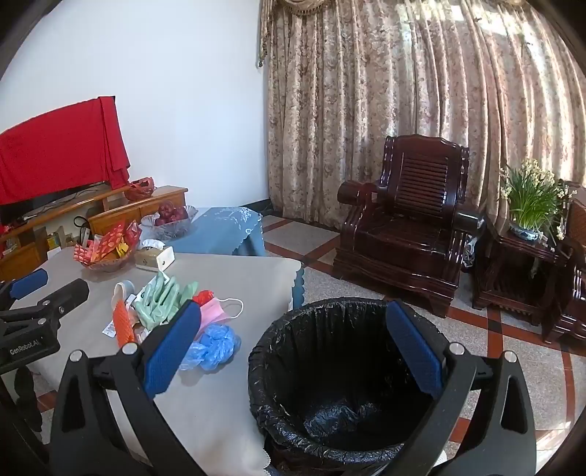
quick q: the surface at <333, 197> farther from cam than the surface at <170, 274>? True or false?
true
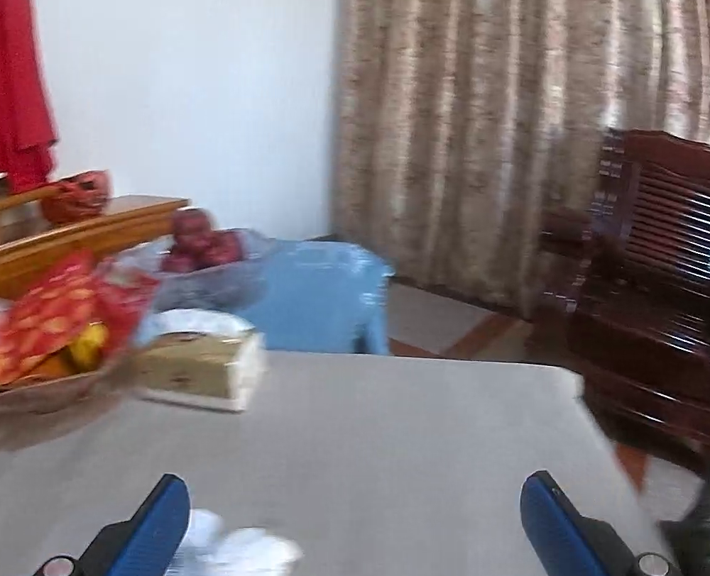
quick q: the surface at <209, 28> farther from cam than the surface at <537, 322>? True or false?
true
